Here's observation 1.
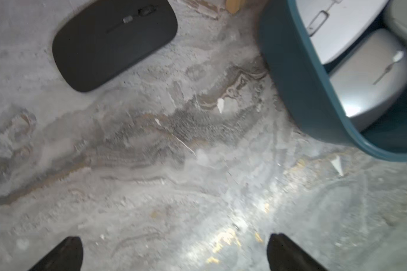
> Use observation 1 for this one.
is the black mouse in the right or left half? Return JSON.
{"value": "left"}
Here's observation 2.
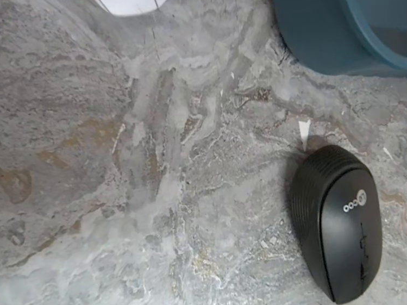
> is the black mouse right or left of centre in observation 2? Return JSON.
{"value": "right"}
